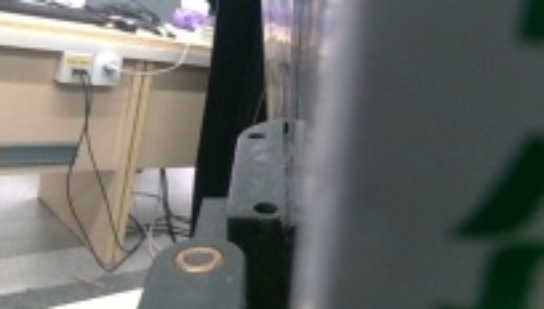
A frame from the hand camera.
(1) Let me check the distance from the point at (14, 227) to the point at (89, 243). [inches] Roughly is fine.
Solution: 11 inches
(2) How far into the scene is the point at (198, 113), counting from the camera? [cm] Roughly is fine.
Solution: 189 centimeters
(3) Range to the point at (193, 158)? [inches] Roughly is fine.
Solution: 76 inches
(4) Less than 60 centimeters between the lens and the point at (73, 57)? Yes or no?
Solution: No
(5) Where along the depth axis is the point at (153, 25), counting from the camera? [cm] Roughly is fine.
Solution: 189 centimeters
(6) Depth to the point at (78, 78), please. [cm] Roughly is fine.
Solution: 157 centimeters
